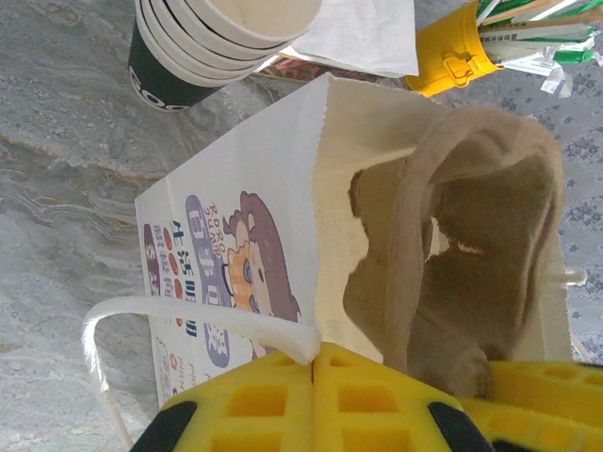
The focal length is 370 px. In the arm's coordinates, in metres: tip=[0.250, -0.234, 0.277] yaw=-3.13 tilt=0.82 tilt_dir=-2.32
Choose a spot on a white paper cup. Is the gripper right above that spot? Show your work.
White paper cup: at (193, 25)
Spot straight below the gripper: (122, 298)
Error right in the picture ≈ 0.000 m
Error up in the picture ≈ 0.151 m
Picture right, in the arm's axes = (cos(yaw), sin(yaw)) = (cos(-3.13), sin(-3.13)) = (-1.000, -0.012)
Picture up, in the arm's axes = (-sin(yaw), cos(yaw)) = (0.012, -1.000)
Move = error right × picture right + error up × picture up = 0.000 × (-1.000, -0.012) + 0.151 × (0.012, -1.000) = (0.002, -0.151) m
Target = tip + move = (0.250, -0.234) + (0.002, -0.151) = (0.252, -0.385) m
Length of the move = √(0.002² + (-0.151)²) = 0.151 m
Lined up (within 0.02 m)? 0.151 ≥ 0.02, so no
